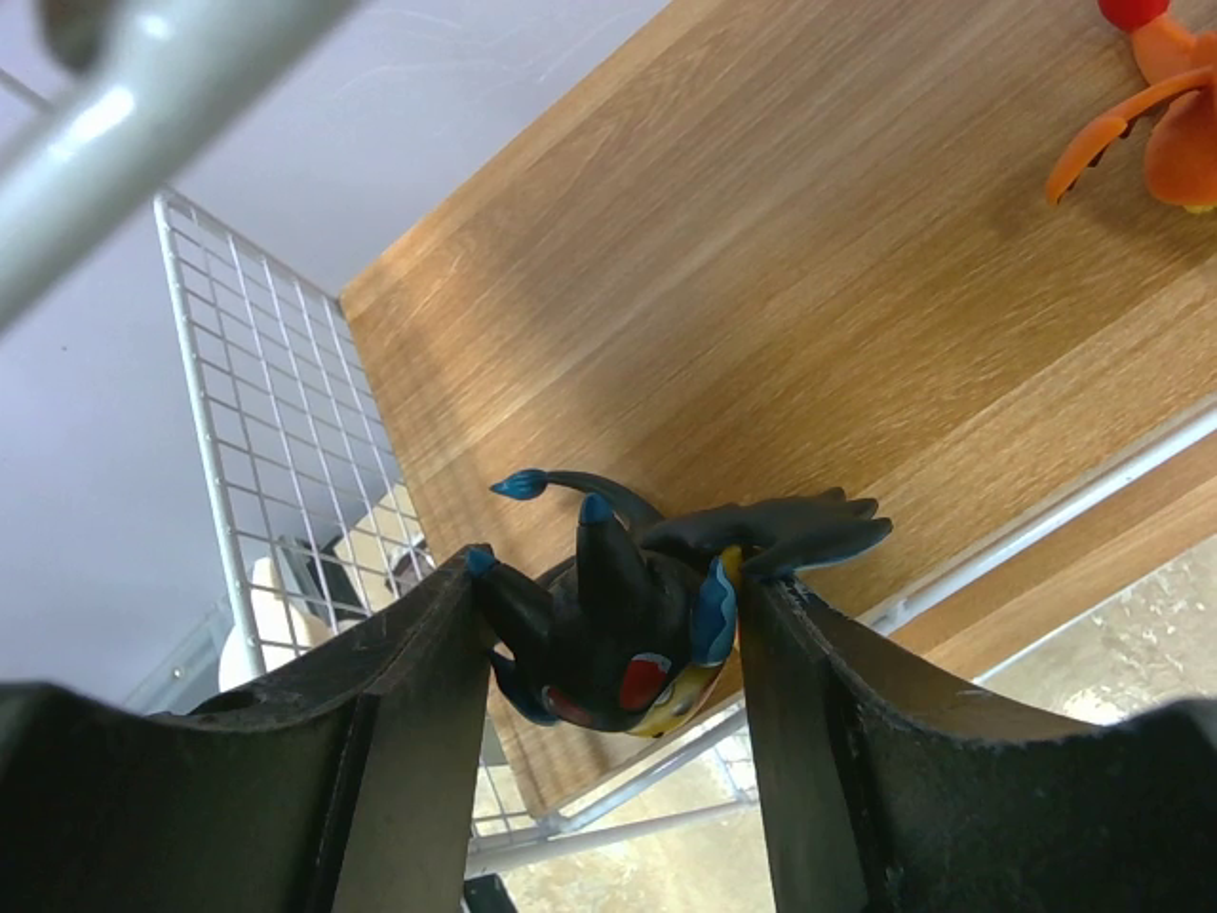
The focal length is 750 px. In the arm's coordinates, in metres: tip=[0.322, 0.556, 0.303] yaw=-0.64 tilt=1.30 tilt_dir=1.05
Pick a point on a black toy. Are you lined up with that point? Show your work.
Black toy: at (618, 638)
Where the gripper would land, going straight down: (673, 592)
Gap right in the image ≈ 0.013 m, ignoring height (the point only appears left of the landing spot because of the viewpoint)
Gap up in the image ≈ -0.021 m
Image right, in the arm's axes = (cos(yaw), sin(yaw)) = (cos(-0.64), sin(-0.64)) = (0.802, -0.597)
Image up, in the arm's axes = (-sin(yaw), cos(yaw)) = (0.597, 0.802)
Move = gap right × image right + gap up × image up = 0.013 × (0.802, -0.597) + (-0.021) × (0.597, 0.802) = (-0.002, -0.025) m
Goal = tip + move = (0.322, 0.556) + (-0.002, -0.025) = (0.320, 0.531) m
Length of the move = √((-0.002)² + (-0.025)²) = 0.025 m
Lined up (within 0.02 m)? 0.025 ≥ 0.02, so no
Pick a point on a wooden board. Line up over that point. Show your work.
Wooden board: at (771, 265)
Where the gripper would land, going straight down: (673, 592)
Gap right in the image ≈ 0.030 m
Gap up in the image ≈ 0.080 m
Image right, in the arm's axes = (cos(yaw), sin(yaw)) = (cos(-0.64), sin(-0.64)) = (0.802, -0.597)
Image up, in the arm's axes = (-sin(yaw), cos(yaw)) = (0.597, 0.802)
Move = gap right × image right + gap up × image up = 0.030 × (0.802, -0.597) + 0.080 × (0.597, 0.802) = (0.072, 0.046) m
Goal = tip + move = (0.322, 0.556) + (0.072, 0.046) = (0.394, 0.602) m
Length of the move = √(0.072² + 0.046²) = 0.085 m
Lined up before moving (within 0.02 m)? 0.085 ≥ 0.02, so no
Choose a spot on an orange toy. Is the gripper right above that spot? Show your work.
Orange toy: at (1176, 58)
Where the gripper would land, going straight down: (673, 592)
Gap right in the image ≈ 0.120 m
Gap up in the image ≈ 0.095 m
Image right, in the arm's axes = (cos(yaw), sin(yaw)) = (cos(-0.64), sin(-0.64)) = (0.802, -0.597)
Image up, in the arm's axes = (-sin(yaw), cos(yaw)) = (0.597, 0.802)
Move = gap right × image right + gap up × image up = 0.120 × (0.802, -0.597) + 0.095 × (0.597, 0.802) = (0.153, 0.005) m
Goal = tip + move = (0.322, 0.556) + (0.153, 0.005) = (0.475, 0.561) m
Length of the move = √(0.153² + 0.005²) = 0.153 m
Lined up (within 0.02 m)? 0.153 ≥ 0.02, so no
